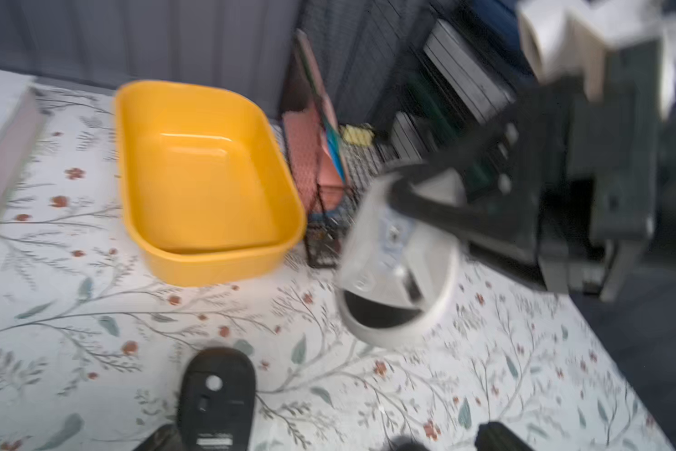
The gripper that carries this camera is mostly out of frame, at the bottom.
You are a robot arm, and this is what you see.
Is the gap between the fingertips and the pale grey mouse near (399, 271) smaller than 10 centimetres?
yep
